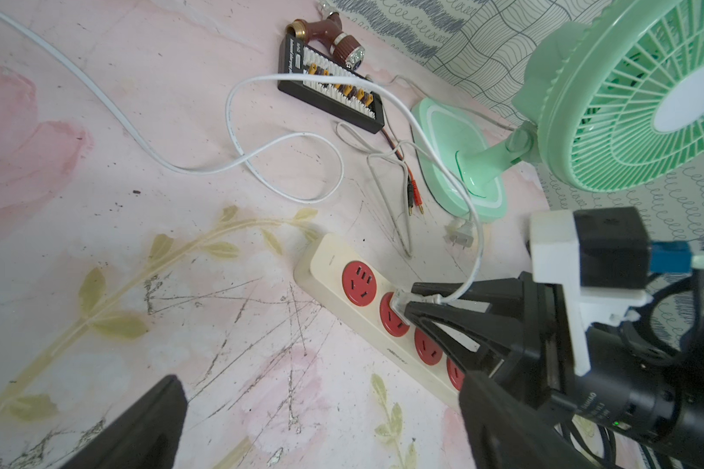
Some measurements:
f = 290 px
Closer to the gripper's fingertips: the cream power strip at (325, 256) or the green fan at (654, 90)? Answer: The cream power strip
Hey, if someone wanted to slide the white plug at (399, 298) so it lines up with the gripper, would they push it right or left in the photo? Answer: Left
Is 6 cm forward too short, in the sense that the gripper's fingertips would stop short of the white plug at (399, 298)? Answer yes or no. Answer: Yes
Assuming the green fan at (654, 90) stays put, should the white plug at (399, 298) be carried down or up in the picture to reach it? Answer: Up
